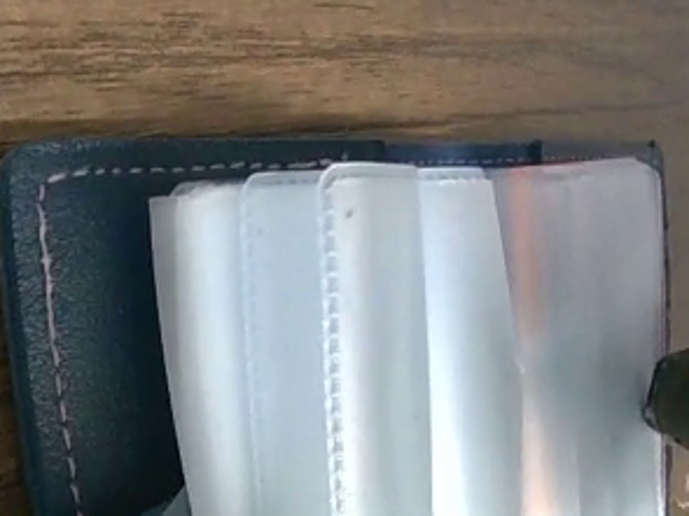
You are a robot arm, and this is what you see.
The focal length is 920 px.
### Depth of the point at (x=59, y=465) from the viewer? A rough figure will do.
4 inches

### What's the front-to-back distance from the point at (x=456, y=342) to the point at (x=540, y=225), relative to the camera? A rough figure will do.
1 inch

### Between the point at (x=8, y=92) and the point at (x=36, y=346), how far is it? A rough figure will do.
1 inch

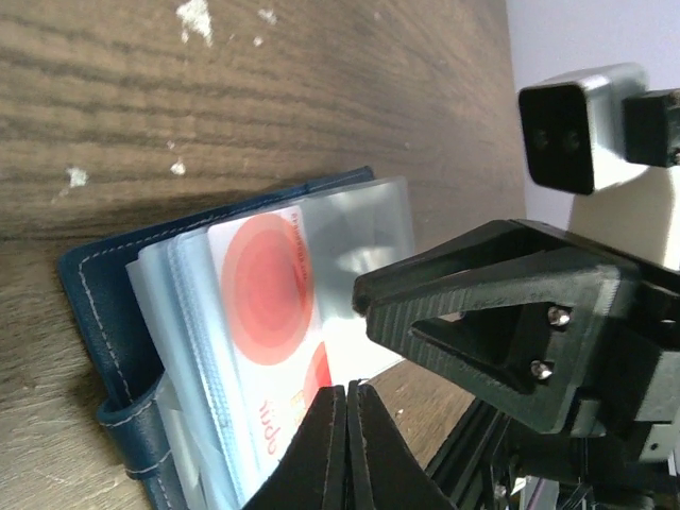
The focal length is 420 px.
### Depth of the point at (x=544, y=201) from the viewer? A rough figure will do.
27 inches

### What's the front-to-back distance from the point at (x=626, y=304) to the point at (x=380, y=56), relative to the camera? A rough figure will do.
5 inches

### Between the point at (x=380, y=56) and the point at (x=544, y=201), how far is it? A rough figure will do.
20 inches

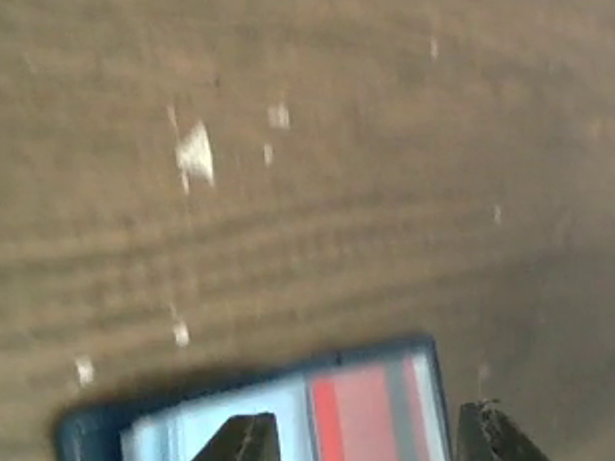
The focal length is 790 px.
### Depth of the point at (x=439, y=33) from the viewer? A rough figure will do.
15 inches

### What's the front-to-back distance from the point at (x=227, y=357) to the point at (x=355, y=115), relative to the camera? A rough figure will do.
3 inches

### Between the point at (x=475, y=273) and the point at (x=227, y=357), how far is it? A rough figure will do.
6 inches

